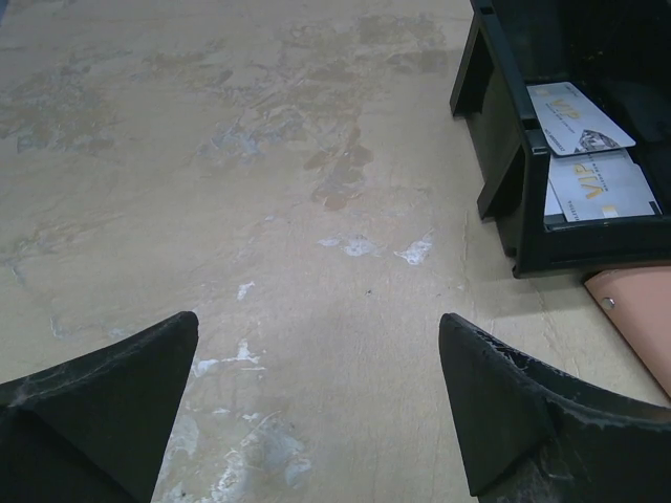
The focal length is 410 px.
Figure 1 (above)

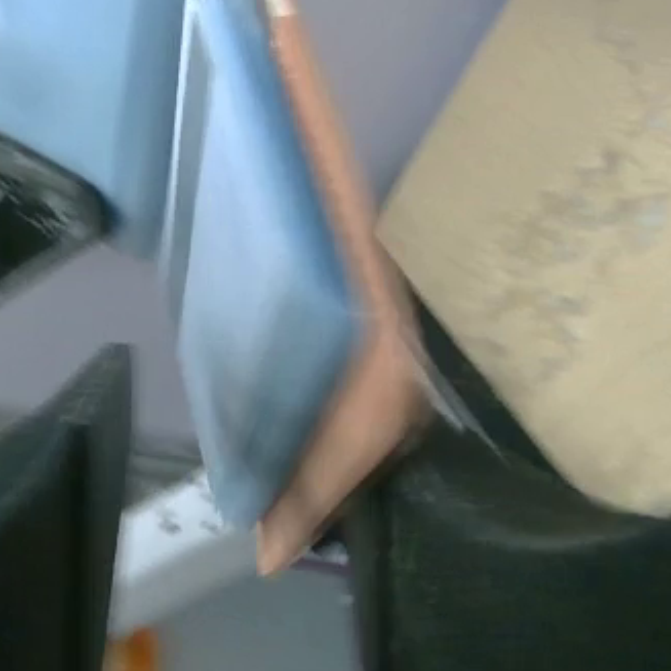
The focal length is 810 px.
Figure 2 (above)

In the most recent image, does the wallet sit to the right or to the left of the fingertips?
left
